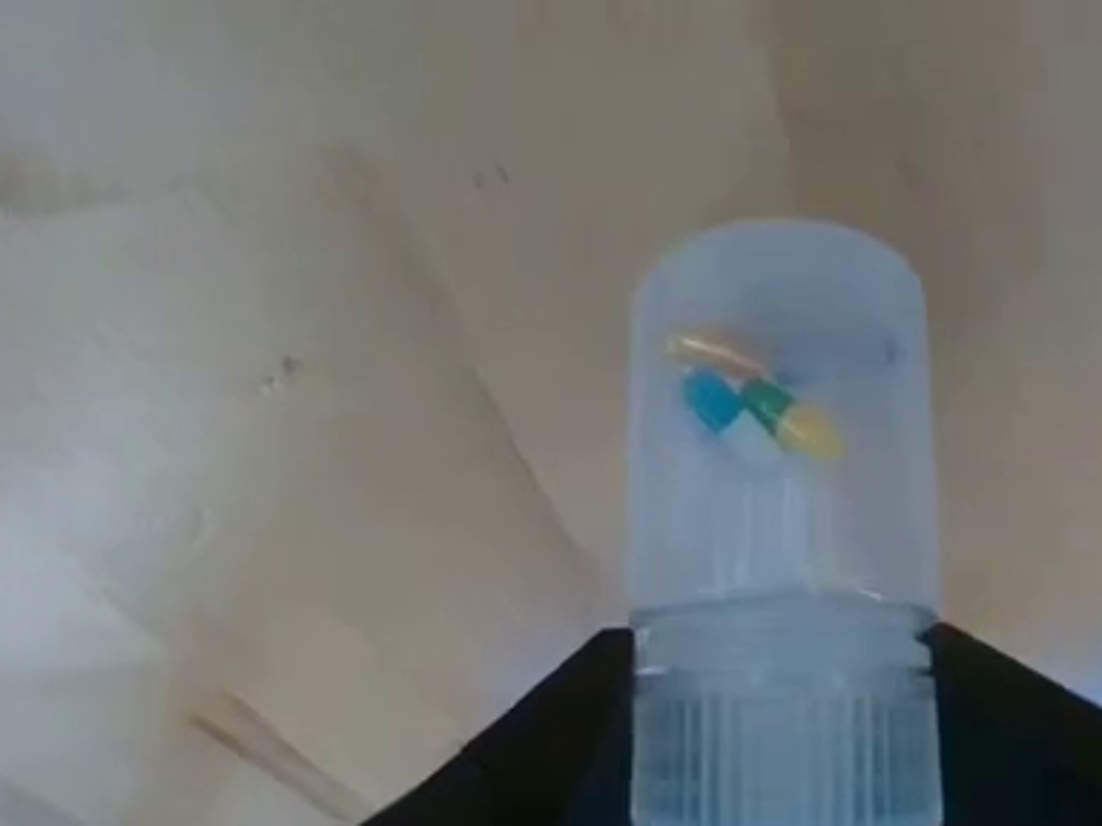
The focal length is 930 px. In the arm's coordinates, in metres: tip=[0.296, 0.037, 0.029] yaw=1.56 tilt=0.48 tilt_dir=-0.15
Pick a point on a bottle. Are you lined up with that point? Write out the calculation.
Bottle: pixel (784, 554)
Where the gripper would land: (776, 663)
Gap right in the image ≈ 0.000 m
Gap up in the image ≈ 0.020 m
Image right, in the arm's axes = (cos(yaw), sin(yaw)) = (cos(1.56), sin(1.56)) = (0.011, 1.000)
Image up, in the arm's axes = (-sin(yaw), cos(yaw)) = (-1.000, 0.011)
Move = gap right × image right + gap up × image up = 0.000 × (0.011, 1.000) + 0.020 × (-1.000, 0.011) = (-0.020, 0.000) m
Goal = tip + move = (0.296, 0.037) + (-0.020, 0.000) = (0.276, 0.037) m
Distance to move = √((-0.020)² + 0.000²) = 0.02000 m
Lined up (within 0.02 m)? 0.02000 ≥ 0.02, so no
